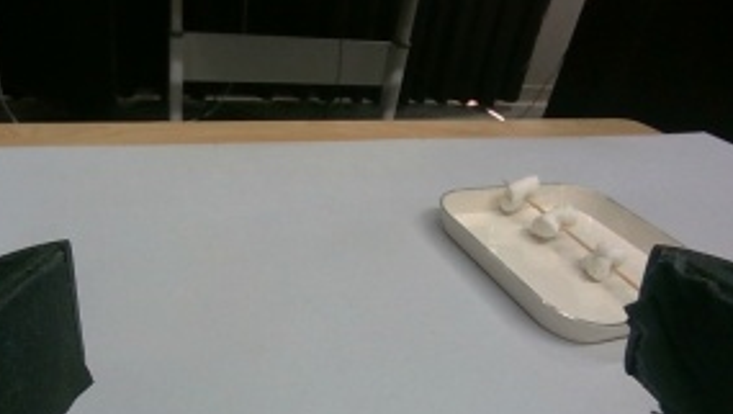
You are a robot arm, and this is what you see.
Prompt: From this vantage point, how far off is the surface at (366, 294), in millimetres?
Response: Approximately 318 mm.

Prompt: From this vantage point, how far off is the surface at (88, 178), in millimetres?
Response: Approximately 372 mm.

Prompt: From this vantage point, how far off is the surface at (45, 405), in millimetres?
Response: Approximately 73 mm.

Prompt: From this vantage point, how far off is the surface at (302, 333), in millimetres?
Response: Approximately 278 mm.

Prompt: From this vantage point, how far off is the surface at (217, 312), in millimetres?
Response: Approximately 280 mm.

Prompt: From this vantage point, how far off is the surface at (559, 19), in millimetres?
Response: Approximately 2716 mm.

